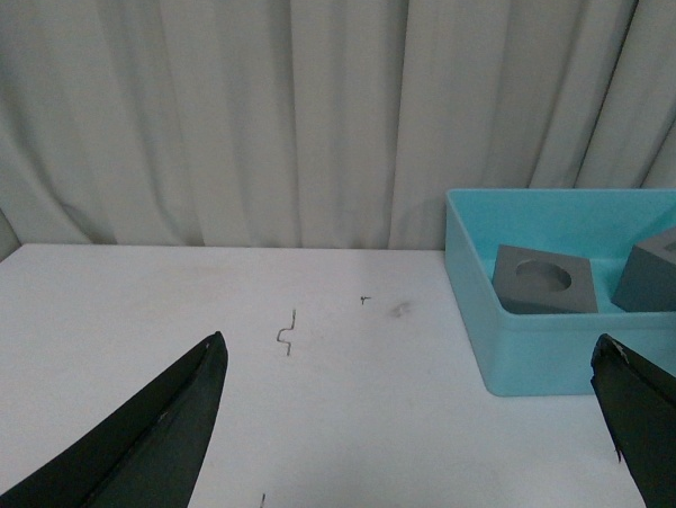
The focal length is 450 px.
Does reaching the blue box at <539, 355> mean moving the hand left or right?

Right!

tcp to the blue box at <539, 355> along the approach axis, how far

Roughly 8.0 in.

